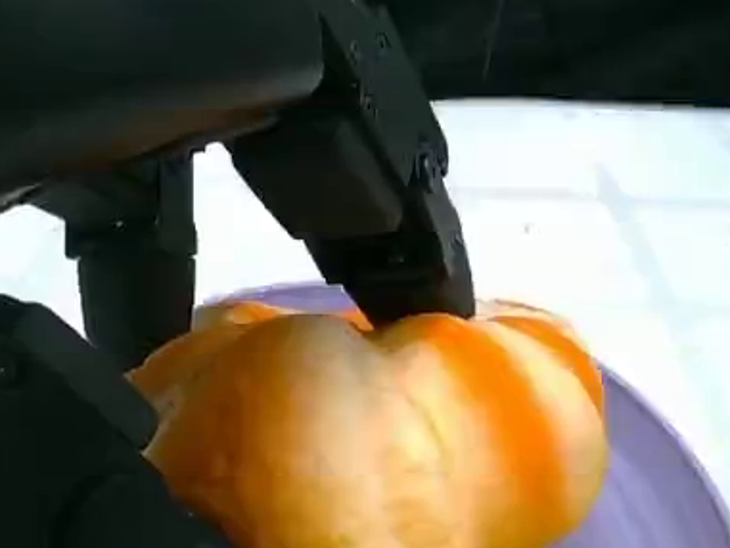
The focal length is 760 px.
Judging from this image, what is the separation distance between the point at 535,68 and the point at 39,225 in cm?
45.0

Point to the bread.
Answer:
(376,476)

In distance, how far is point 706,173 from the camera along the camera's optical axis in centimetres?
42.1

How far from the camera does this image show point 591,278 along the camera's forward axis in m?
0.331

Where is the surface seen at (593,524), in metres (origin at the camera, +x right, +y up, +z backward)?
(0.065, -0.072, -0.216)

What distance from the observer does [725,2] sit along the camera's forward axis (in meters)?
0.621

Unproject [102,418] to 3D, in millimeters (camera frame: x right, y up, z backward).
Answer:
(-32, -18, -91)

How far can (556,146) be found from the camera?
43.7cm

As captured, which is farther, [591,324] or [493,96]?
[493,96]

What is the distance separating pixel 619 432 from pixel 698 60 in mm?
516

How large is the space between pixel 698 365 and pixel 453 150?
0.614 ft

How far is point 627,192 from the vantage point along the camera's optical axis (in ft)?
1.305

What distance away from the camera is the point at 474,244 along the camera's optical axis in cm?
34.9

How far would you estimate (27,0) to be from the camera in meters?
0.060

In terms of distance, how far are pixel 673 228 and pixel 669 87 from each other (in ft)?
1.105

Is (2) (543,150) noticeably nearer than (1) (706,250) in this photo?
No

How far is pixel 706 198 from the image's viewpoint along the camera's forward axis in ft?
1.300

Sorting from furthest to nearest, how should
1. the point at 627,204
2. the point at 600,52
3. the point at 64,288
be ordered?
the point at 600,52 > the point at 627,204 > the point at 64,288
